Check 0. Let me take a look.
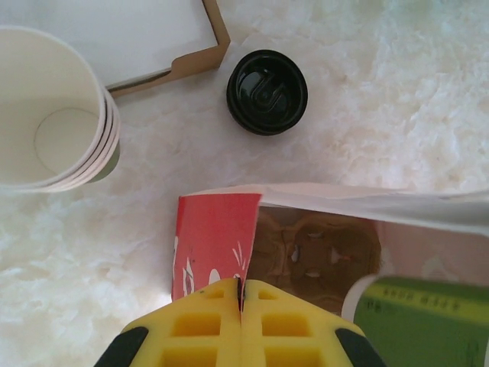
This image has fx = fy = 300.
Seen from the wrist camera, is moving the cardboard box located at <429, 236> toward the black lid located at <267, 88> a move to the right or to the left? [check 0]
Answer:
Left
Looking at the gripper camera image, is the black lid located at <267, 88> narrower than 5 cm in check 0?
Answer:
No
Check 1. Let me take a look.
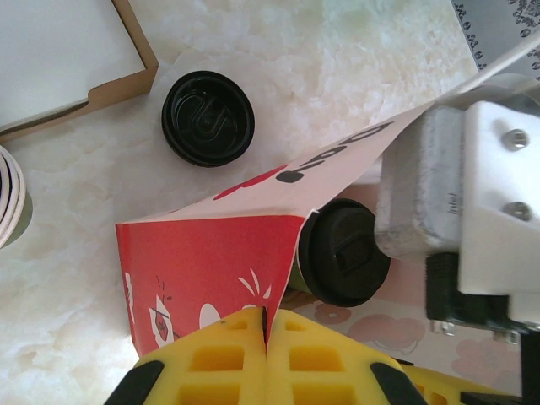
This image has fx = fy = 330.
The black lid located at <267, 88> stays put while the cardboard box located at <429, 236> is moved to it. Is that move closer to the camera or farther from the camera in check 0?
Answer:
Farther
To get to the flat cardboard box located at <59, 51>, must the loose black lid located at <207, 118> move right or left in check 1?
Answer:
Left
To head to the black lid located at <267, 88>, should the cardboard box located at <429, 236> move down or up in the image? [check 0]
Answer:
Up
